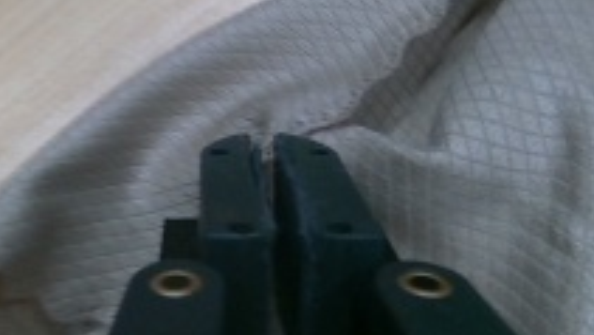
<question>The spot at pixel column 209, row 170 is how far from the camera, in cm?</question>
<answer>8.9 cm</answer>
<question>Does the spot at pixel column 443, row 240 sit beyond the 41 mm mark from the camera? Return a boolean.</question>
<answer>True</answer>
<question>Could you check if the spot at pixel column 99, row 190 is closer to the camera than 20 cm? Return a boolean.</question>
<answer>True</answer>
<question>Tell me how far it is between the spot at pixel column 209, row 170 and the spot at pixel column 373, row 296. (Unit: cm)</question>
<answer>3.2 cm</answer>
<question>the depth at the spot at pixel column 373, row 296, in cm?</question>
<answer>7.1 cm</answer>
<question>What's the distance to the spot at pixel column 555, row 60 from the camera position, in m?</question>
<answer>0.098 m</answer>
